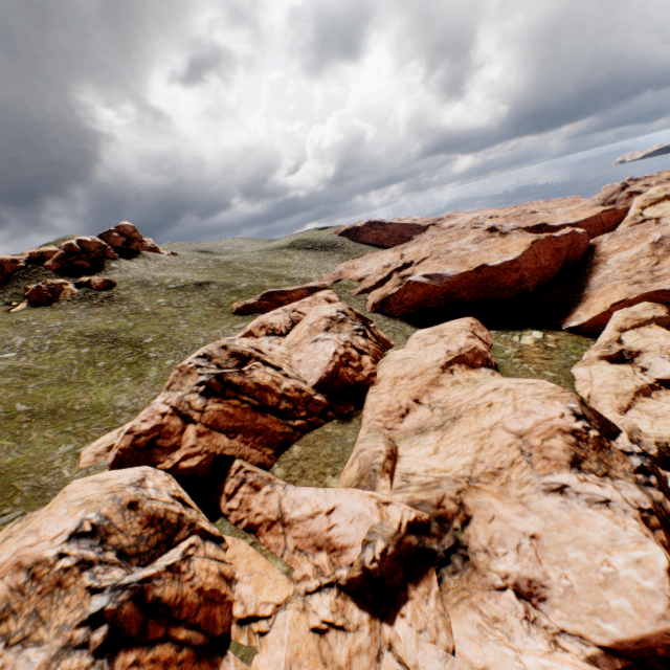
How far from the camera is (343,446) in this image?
1083 inches

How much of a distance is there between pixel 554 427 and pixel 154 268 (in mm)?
73073

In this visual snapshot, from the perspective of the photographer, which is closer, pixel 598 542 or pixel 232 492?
pixel 598 542

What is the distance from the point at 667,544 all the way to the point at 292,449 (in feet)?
73.4

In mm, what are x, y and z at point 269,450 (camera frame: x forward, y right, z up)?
(26578, -5191, -9178)

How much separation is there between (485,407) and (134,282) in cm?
6156

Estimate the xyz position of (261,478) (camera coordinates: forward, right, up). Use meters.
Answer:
(23.34, -5.14, -10.03)

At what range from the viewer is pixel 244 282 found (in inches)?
2576

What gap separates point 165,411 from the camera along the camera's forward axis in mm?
25953

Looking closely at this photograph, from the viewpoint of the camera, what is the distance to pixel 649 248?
48.1 metres

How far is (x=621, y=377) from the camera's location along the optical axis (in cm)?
3122

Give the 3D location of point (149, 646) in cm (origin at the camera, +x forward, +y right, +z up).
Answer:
(1360, -754, -1265)

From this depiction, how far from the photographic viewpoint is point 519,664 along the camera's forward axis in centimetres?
1421

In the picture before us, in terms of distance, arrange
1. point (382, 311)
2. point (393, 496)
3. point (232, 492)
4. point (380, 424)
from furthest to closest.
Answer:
point (382, 311)
point (380, 424)
point (232, 492)
point (393, 496)

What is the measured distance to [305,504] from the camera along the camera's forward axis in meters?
22.0

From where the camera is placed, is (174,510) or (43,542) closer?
(43,542)

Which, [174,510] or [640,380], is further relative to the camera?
[640,380]

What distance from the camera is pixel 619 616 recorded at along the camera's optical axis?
14203 mm

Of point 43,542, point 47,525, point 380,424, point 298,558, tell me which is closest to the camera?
point 43,542

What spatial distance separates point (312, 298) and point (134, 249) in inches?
1874

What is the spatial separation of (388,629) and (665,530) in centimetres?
1450

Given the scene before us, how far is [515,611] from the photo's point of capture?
51.7 ft

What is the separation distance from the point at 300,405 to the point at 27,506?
19.9 meters
